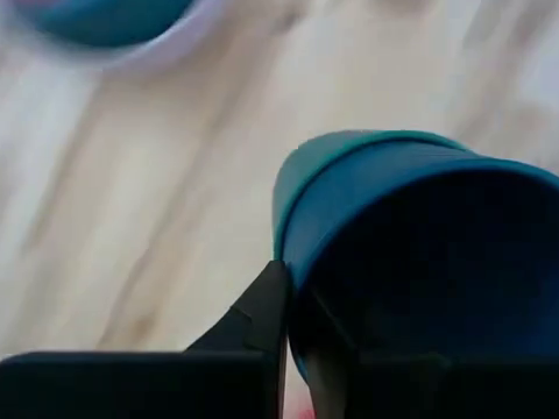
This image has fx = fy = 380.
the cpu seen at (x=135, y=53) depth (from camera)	No cpu visible.
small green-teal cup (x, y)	(x=429, y=233)
